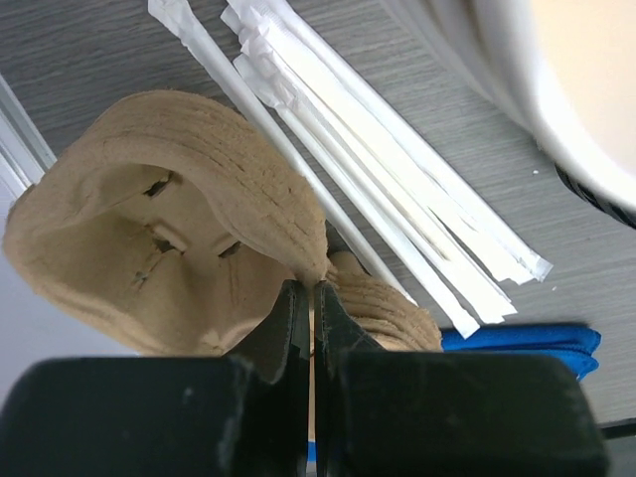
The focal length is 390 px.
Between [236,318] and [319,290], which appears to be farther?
[236,318]

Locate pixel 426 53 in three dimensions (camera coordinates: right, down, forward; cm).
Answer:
(4.9, -8.5, 17.5)

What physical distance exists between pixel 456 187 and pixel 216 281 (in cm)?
13.6

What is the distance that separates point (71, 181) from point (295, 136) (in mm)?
100

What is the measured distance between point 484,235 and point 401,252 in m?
0.050

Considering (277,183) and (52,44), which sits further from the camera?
(52,44)

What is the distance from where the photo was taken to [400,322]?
0.174 m

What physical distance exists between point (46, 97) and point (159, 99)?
3.21 inches

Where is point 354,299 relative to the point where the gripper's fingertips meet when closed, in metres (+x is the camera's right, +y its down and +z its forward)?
(0.019, 0.008, 0.025)

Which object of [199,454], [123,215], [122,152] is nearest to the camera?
[199,454]

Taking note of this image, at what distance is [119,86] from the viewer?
0.173m

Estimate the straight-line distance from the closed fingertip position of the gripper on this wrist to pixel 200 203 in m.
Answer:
0.061

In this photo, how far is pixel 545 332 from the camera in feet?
0.947

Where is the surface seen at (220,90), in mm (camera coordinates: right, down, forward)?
(-45, -68, 177)

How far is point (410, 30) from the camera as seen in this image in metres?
0.164

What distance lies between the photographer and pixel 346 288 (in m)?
0.178

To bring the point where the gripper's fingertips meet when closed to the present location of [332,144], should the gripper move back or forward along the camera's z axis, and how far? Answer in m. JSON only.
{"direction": "forward", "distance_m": 0.039}

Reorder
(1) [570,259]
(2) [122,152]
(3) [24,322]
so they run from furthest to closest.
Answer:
1. (1) [570,259]
2. (3) [24,322]
3. (2) [122,152]

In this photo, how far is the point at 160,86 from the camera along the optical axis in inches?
6.86

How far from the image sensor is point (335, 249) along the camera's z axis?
0.775ft

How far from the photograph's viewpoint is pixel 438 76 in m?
0.182

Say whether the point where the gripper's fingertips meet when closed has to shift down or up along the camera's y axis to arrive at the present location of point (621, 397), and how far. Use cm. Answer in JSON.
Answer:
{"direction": "down", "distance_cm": 13.3}

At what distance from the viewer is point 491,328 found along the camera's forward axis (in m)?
0.291

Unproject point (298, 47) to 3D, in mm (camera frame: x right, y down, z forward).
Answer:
(-8, -80, 160)

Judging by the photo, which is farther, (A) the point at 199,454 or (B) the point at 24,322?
(B) the point at 24,322

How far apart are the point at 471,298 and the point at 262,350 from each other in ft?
0.726

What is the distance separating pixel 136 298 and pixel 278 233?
0.073 metres
